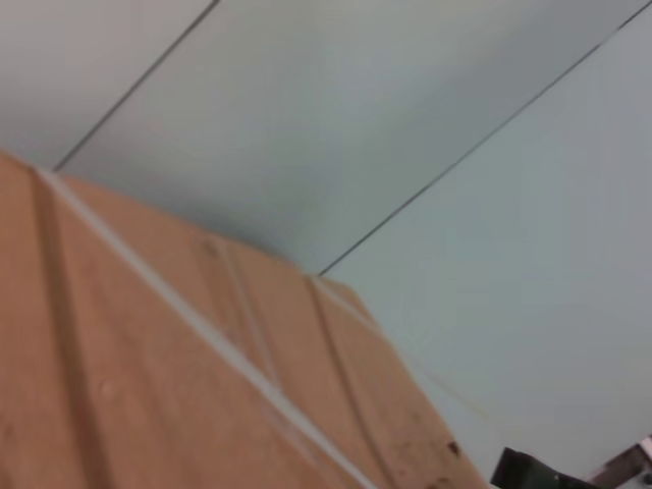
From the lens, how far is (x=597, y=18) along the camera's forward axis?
690 millimetres

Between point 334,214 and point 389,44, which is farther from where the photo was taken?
point 334,214

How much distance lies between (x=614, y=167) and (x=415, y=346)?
0.309 meters

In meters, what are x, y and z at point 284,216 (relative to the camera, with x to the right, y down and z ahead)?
(-0.042, -0.038, 0.754)

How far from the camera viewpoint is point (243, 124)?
651mm

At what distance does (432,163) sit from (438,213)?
6.3 centimetres

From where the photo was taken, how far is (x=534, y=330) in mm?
716

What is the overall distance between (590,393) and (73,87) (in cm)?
60.4

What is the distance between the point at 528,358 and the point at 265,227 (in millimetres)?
343

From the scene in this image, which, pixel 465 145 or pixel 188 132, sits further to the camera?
pixel 465 145

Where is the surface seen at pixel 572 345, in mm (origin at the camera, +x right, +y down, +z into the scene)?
(281, 110, 696)

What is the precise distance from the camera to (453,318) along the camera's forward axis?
76.0 cm

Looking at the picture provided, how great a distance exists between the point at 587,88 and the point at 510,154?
108mm

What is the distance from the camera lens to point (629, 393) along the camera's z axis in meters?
0.665

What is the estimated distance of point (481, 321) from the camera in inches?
29.31

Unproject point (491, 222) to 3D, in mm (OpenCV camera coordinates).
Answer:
(207, -30, 749)

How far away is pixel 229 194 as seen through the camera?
70.5 centimetres

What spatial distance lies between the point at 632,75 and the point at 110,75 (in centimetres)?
54.9

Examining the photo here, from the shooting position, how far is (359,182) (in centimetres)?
75.3

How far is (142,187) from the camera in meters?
0.660
